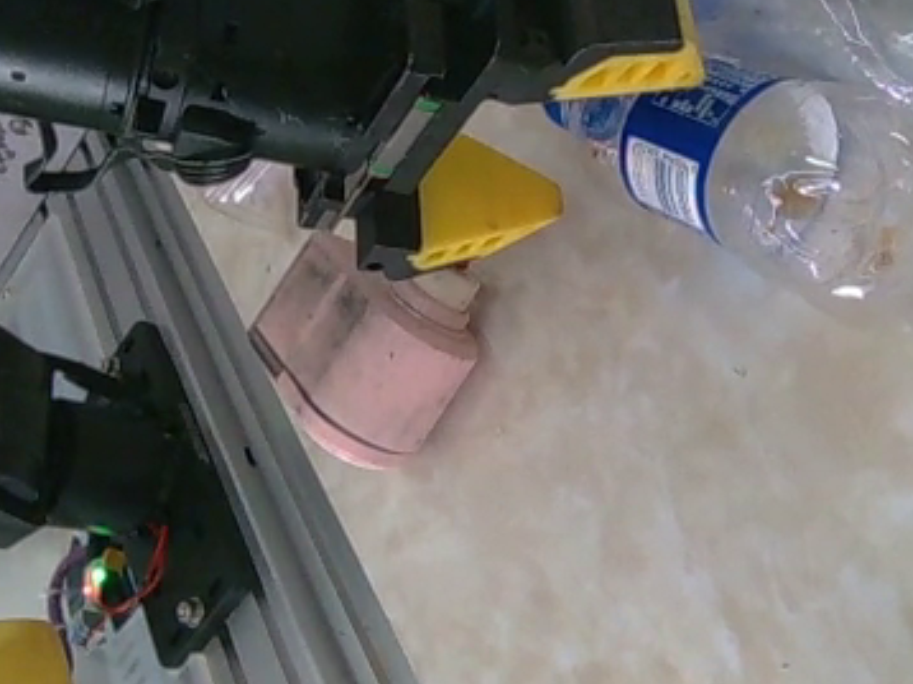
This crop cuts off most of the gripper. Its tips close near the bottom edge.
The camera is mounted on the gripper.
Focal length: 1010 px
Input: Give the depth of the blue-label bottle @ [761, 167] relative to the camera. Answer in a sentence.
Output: The blue-label bottle @ [761, 167] sits about 11.4 in away.
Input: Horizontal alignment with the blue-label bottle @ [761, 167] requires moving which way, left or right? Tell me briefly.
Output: Right, no doubt.
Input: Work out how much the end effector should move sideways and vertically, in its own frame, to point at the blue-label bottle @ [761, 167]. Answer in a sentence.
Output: In the end effector's frame, pointing the fingers straight at the blue-label bottle @ [761, 167] calls for a shift of 2.3 in right and 0.8 in down.
